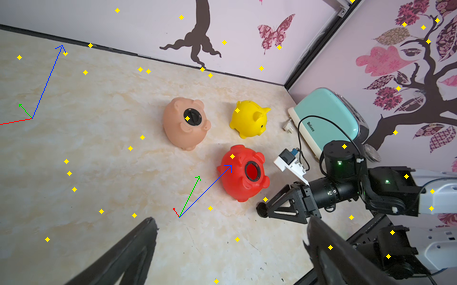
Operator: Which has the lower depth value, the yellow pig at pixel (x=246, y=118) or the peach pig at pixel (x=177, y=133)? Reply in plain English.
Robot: When the yellow pig at pixel (x=246, y=118) and the peach pig at pixel (x=177, y=133) are compared by distance to the camera, the closer is the peach pig.
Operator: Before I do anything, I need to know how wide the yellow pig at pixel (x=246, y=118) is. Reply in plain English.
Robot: The yellow pig at pixel (x=246, y=118) has a width of 4.3 inches.
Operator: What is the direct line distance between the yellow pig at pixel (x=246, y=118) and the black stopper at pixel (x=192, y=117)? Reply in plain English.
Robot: A straight line from the yellow pig at pixel (x=246, y=118) to the black stopper at pixel (x=192, y=117) would be 7.2 inches long.
